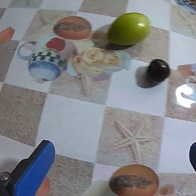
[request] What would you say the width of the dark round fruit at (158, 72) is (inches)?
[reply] 1.0 inches
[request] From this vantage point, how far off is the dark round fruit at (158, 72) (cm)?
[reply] 17.0 centimeters
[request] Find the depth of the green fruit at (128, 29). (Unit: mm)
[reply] 170 millimeters
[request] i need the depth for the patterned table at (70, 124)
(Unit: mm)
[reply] 163 millimeters
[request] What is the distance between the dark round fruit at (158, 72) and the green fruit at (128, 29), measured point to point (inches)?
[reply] 2.3 inches
